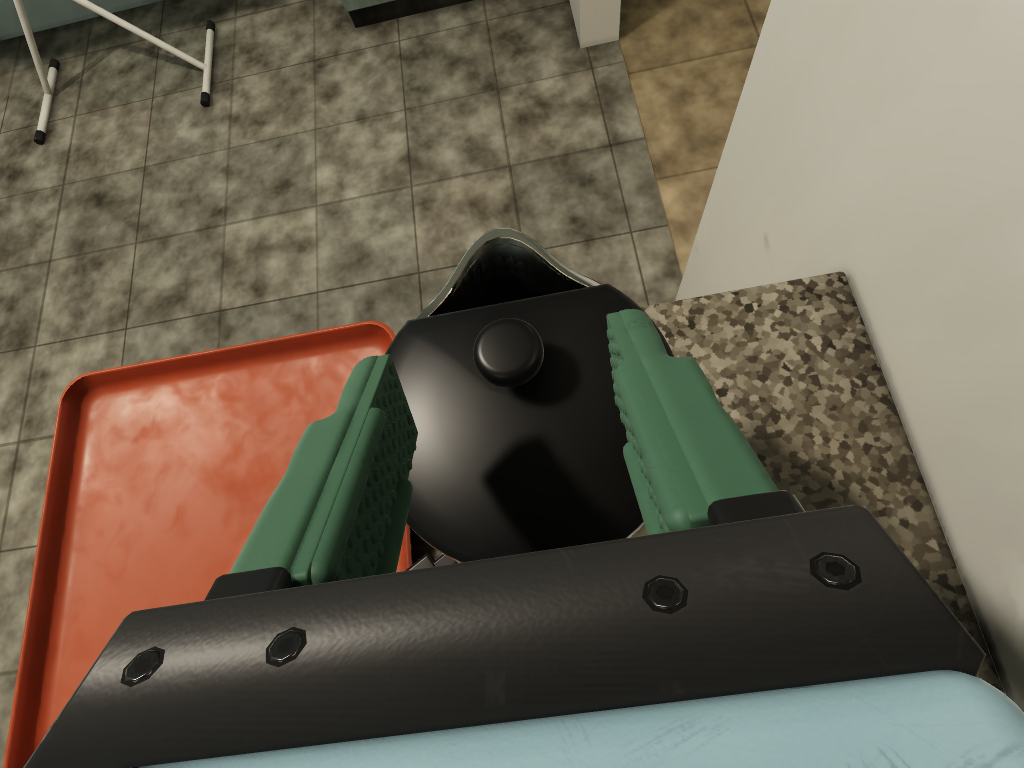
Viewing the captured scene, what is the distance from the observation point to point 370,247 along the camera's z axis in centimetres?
158.1

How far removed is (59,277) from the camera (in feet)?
5.608

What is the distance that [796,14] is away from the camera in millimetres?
437

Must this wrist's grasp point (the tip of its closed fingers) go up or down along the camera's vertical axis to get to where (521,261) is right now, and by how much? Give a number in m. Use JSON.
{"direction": "up", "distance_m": 0.051}

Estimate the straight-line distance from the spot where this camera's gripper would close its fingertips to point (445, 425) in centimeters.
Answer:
4.9

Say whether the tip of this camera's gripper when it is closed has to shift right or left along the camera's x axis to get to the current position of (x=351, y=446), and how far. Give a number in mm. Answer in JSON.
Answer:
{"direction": "left", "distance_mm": 32}

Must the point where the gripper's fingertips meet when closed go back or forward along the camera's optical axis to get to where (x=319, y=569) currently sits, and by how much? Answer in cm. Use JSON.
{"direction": "back", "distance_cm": 6.7}

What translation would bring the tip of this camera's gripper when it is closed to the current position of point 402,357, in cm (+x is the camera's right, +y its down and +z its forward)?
(-4.1, -0.8, 5.5)

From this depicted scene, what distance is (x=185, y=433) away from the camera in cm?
45.5

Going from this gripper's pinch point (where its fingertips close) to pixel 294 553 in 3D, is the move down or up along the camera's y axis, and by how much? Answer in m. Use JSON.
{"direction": "down", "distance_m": 0.030}

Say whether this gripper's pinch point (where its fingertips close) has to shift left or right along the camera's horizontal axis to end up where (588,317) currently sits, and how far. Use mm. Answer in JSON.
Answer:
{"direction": "right", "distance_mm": 30}

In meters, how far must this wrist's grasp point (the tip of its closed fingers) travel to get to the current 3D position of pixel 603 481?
0.055

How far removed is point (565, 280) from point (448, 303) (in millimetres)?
50

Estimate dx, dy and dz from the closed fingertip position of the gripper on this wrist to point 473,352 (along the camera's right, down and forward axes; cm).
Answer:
(-1.1, -0.9, 2.9)

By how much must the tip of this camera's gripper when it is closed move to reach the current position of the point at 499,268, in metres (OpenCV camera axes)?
(-0.004, -0.049, 0.087)

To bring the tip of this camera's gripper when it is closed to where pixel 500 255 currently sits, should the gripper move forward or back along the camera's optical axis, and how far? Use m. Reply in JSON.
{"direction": "forward", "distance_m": 0.082}

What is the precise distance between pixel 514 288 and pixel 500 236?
0.028 m

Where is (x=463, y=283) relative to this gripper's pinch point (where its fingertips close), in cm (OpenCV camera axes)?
(-1.9, -4.1, 7.8)

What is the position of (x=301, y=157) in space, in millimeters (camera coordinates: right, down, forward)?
(-671, -722, 1725)
